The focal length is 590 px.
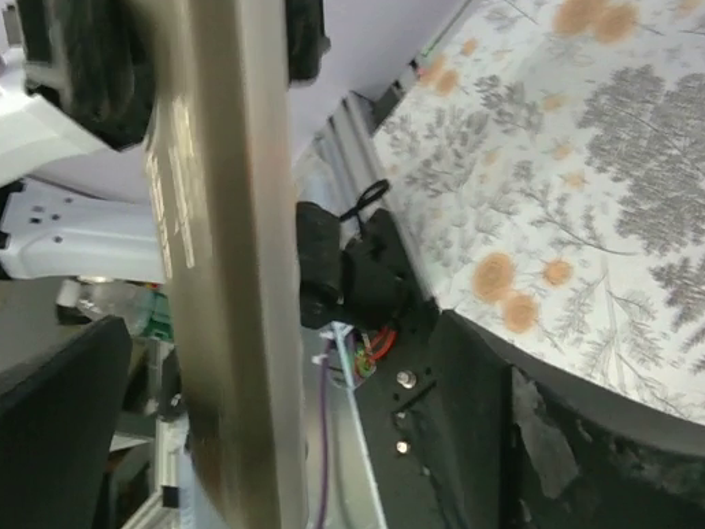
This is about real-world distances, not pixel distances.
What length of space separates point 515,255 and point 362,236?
186mm

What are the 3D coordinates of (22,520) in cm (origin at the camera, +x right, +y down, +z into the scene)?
(-5.0, 3.9, 8.5)

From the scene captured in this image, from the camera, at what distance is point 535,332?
0.426 m

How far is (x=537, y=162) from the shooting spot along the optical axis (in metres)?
0.468

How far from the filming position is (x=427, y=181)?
0.567 m

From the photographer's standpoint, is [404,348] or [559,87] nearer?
[559,87]

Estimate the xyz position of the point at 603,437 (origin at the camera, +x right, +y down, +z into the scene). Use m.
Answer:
(0.030, 0.021, 0.076)

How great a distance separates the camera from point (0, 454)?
0.256 feet

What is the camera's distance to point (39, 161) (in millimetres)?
315

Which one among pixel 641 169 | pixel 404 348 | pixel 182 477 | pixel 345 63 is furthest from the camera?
pixel 182 477

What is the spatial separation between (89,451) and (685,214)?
1.180 feet

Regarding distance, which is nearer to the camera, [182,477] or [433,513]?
[433,513]

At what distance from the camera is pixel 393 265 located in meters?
0.559

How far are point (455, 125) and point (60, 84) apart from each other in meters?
0.508

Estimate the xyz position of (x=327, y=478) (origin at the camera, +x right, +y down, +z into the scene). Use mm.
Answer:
(-24, 198, 552)

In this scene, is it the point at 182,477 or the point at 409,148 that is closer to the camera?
the point at 409,148

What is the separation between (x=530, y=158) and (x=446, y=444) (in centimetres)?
22.7

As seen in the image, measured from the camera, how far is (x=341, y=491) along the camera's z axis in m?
0.533

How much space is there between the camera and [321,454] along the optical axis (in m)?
0.568

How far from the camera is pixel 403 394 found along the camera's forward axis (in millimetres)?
501

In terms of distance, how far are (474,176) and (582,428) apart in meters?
0.454

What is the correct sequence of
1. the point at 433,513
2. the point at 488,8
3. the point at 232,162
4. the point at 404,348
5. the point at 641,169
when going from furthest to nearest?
the point at 488,8, the point at 404,348, the point at 433,513, the point at 641,169, the point at 232,162

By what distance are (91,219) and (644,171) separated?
0.373 metres
